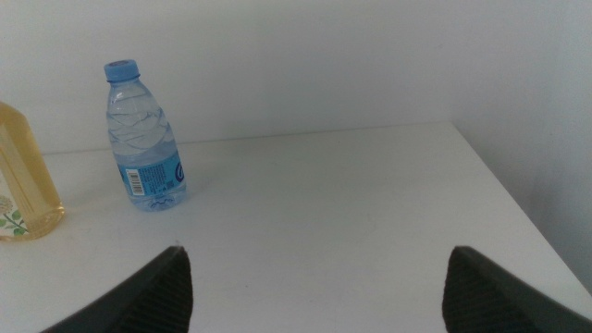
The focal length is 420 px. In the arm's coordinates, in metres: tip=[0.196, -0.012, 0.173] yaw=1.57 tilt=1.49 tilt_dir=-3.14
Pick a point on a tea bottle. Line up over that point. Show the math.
Tea bottle: at (24, 180)
Spot straight below the gripper: below the image
Error right in the image: about -0.294 m
Error up in the image: about 0.290 m
Image right, in the arm's axes = (cos(yaw), sin(yaw)) = (cos(1.57), sin(1.57)) = (0.001, 1.000)
Image up, in the arm's axes = (-sin(yaw), cos(yaw)) = (-1.000, 0.001)
Move = error right * image right + error up * image up = -0.294 * (0.001, 1.000) + 0.290 * (-1.000, 0.001) = (-0.290, -0.294) m
Goal = tip + move = (0.196, -0.012) + (-0.290, -0.294) = (-0.094, -0.306) m
Distance to move = sqrt((-0.290)^2 + (-0.294)^2) = 0.413 m
Already lined up (within 0.02 m)? 0.413 >= 0.02, so no
